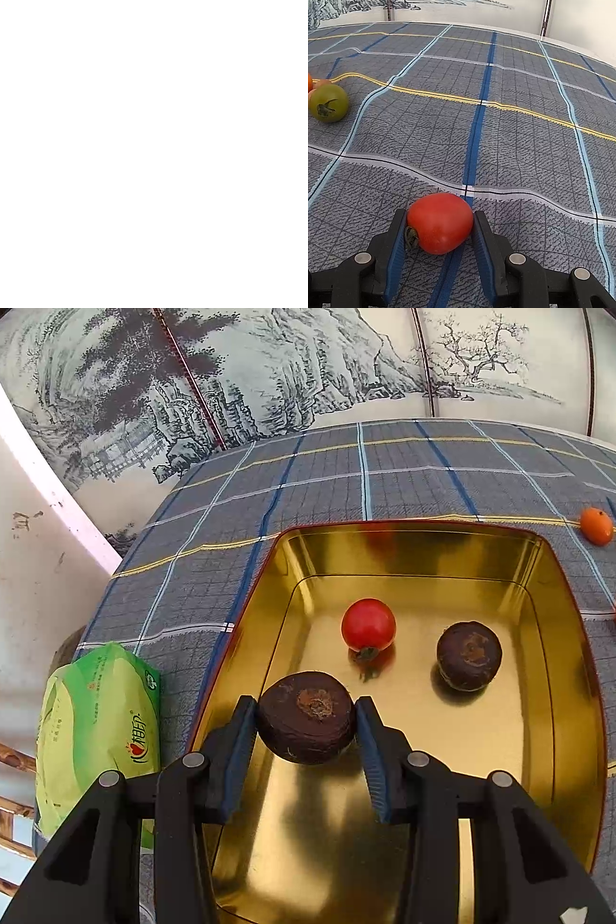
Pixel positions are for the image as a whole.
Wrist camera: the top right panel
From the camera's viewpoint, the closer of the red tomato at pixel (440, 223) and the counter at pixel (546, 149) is the red tomato.
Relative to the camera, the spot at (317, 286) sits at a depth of 2.2 inches.
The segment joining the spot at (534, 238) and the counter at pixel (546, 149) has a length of 3.4 inches.
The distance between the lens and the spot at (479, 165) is 6.5 inches.
